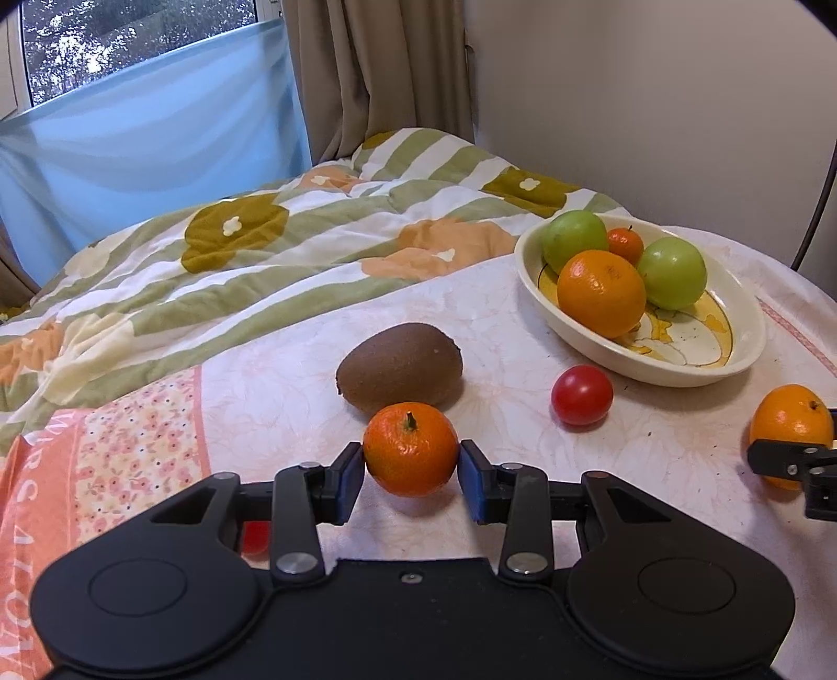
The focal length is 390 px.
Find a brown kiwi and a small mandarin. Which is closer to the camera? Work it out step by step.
Brown kiwi: at (400, 367), depth ≈ 19.3 cm
Small mandarin: at (411, 449), depth ≈ 14.2 cm
Depths: 14.2 < 19.3
Answer: small mandarin
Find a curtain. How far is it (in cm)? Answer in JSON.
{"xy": [377, 74], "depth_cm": 93.2}
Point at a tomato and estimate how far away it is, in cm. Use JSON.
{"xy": [582, 395], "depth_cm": 18.3}
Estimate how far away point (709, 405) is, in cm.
19.1
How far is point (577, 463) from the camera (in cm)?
17.8
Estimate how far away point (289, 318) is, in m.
0.57
